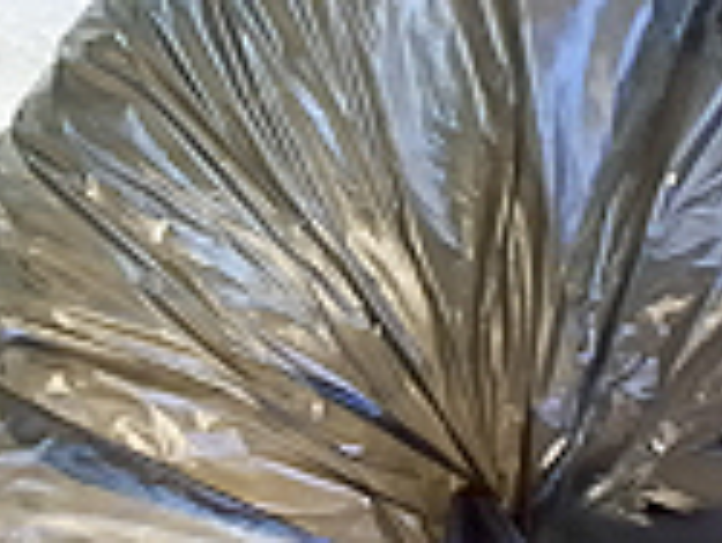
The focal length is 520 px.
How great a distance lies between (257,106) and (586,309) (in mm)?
92

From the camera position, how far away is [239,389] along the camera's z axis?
0.13 meters

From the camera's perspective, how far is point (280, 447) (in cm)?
12.8

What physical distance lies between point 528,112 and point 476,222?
2.7 cm

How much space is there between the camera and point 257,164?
130mm

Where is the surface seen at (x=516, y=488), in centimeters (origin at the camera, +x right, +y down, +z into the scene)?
(3.6, 5.0, 11.7)

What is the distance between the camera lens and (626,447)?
0.412 ft

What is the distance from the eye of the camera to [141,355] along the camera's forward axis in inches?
5.43

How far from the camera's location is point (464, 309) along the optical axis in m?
0.12

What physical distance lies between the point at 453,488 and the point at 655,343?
0.06 m

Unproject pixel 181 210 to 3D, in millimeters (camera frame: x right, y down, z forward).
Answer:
(-44, -15, 135)

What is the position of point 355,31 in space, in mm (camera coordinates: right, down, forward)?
(-1, -56, 122)

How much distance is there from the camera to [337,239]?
12.4 centimetres

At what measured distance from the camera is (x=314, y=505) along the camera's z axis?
0.13m

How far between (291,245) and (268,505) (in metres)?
0.06

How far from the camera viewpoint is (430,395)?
0.12 m

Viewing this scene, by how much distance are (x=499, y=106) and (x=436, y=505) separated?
0.09 meters

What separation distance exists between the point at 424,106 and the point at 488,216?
0.096ft
